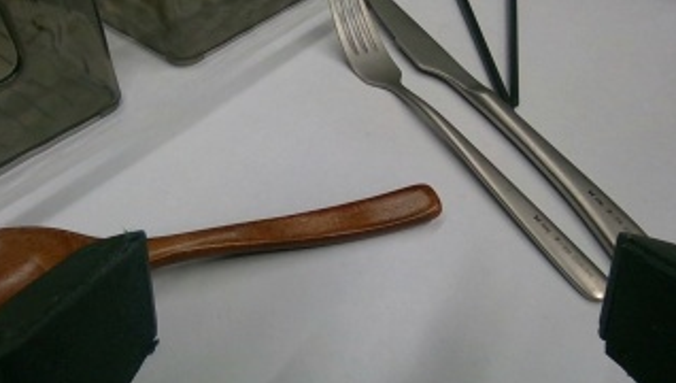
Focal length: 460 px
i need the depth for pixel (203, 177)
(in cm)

I'd estimate 18.1 cm.

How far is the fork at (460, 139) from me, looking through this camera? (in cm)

About 20.5 cm from the camera.

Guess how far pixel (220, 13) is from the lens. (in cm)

It's 22.4 cm away.

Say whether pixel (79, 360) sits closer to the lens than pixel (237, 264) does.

yes

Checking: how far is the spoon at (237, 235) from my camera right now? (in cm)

Looks like 15.6 cm.

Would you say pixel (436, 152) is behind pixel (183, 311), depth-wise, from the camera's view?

yes

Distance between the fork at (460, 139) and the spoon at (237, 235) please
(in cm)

About 10.8 cm.

